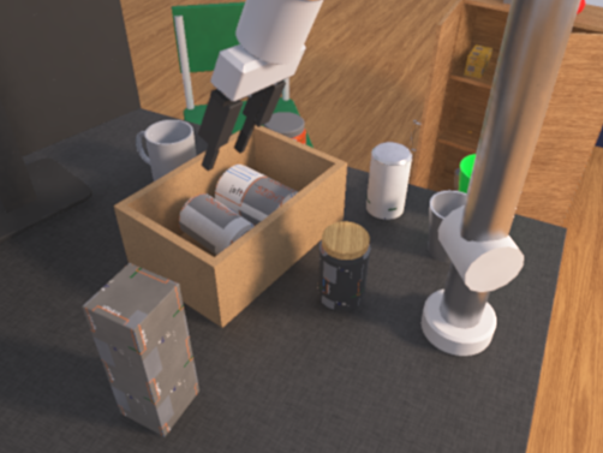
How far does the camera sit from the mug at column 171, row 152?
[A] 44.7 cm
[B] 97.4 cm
[B] 97.4 cm
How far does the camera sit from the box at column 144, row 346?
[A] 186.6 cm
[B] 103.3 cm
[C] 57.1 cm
[C] 57.1 cm
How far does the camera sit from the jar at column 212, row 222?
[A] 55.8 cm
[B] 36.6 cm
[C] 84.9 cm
[C] 84.9 cm
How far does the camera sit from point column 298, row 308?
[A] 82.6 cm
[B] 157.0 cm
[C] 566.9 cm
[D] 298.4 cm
[A] 82.6 cm
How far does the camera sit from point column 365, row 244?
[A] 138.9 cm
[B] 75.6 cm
[B] 75.6 cm
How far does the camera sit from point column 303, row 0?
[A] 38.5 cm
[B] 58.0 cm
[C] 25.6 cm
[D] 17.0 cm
[A] 38.5 cm
